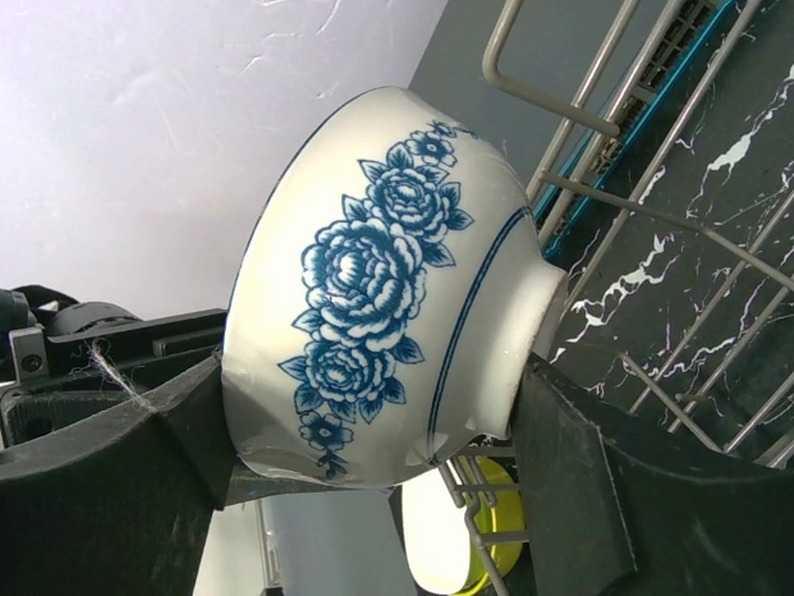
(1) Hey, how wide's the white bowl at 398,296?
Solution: 2.7 inches
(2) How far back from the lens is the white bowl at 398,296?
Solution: 4.6 inches
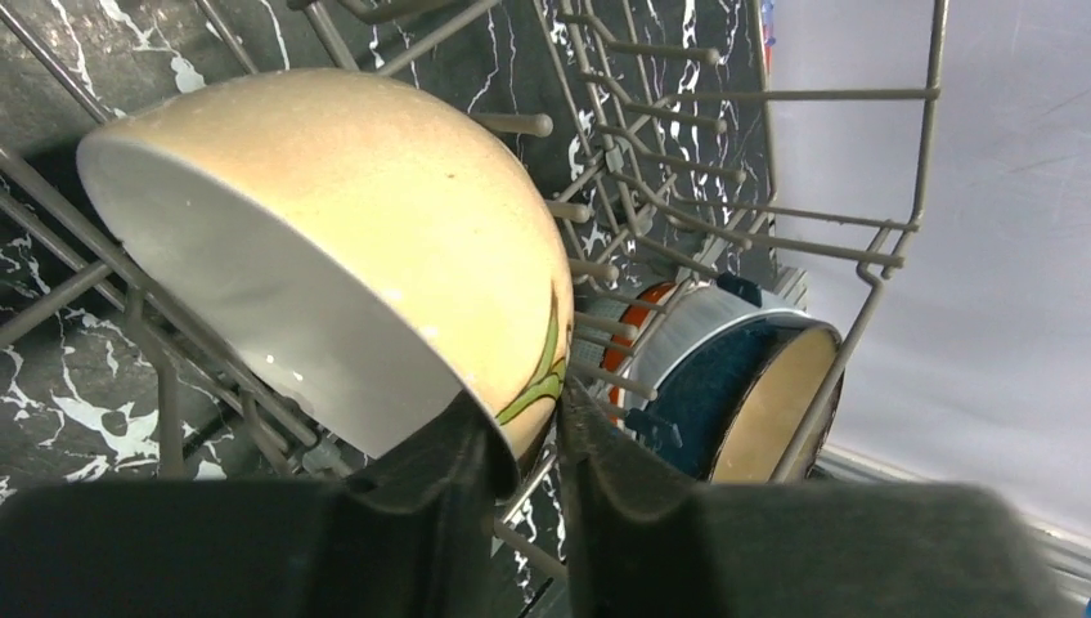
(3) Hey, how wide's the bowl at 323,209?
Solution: 3.5 inches
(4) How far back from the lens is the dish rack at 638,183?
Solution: 13.9 inches
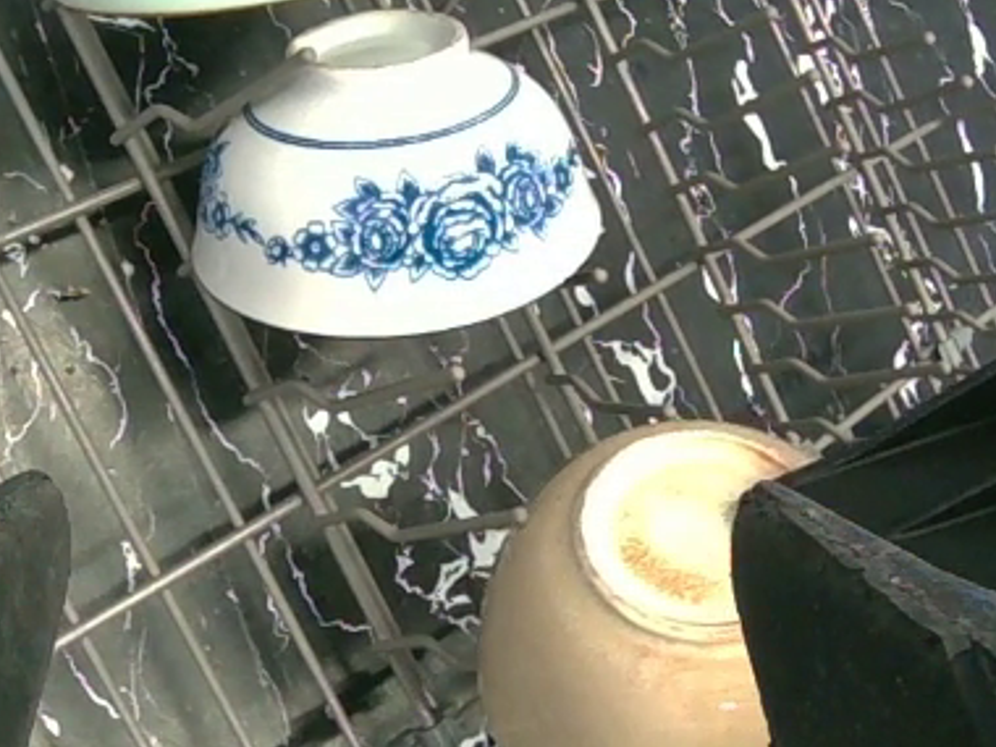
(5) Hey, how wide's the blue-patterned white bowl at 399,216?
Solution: 3.9 inches
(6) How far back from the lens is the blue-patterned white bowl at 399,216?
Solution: 10.8 inches
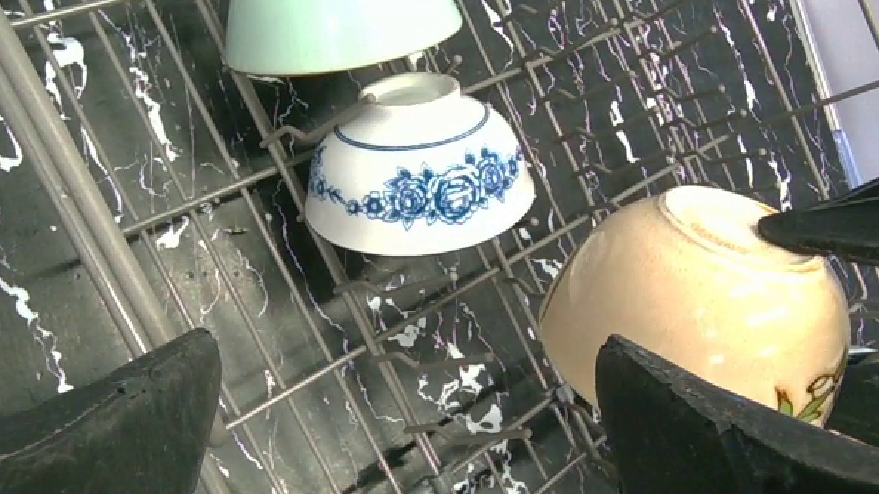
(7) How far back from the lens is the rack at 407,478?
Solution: 15.5 inches
